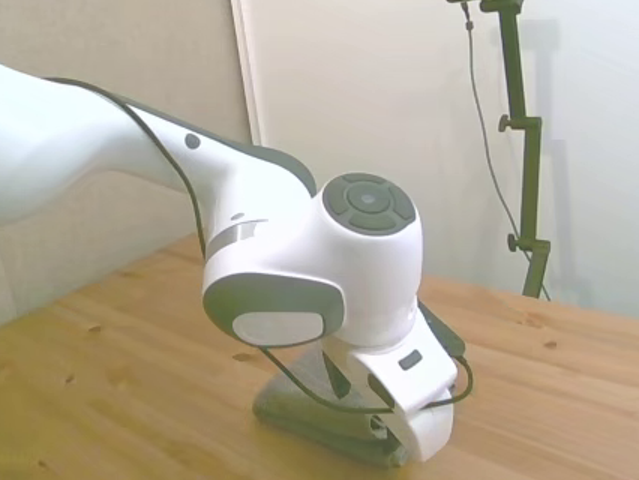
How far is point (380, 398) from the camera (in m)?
0.545
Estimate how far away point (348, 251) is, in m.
0.423
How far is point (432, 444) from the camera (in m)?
0.507
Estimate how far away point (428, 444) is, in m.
0.502
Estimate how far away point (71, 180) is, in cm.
41.6
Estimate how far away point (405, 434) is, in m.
0.529
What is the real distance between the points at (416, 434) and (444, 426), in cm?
2.9
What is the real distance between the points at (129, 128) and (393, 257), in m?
0.224
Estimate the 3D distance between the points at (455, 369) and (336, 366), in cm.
17.7
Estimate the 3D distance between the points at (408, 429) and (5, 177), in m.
0.392
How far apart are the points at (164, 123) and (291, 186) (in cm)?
12.0
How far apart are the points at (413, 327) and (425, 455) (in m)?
0.113
